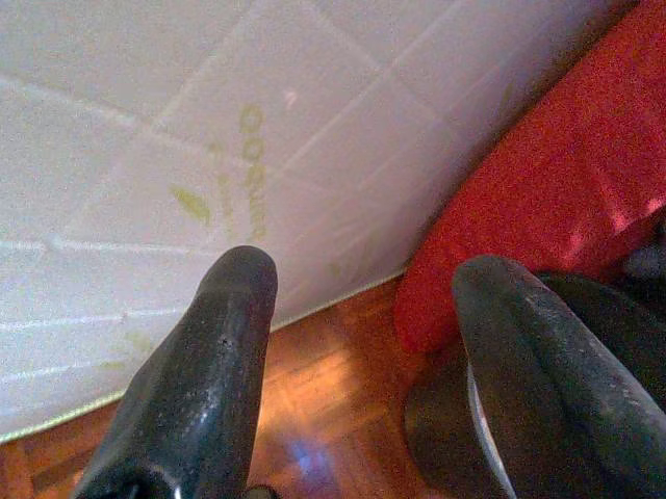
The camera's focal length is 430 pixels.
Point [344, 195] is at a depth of thirty-nine centimetres.
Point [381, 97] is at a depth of twenty-nine centimetres.
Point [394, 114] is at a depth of thirty-one centimetres.
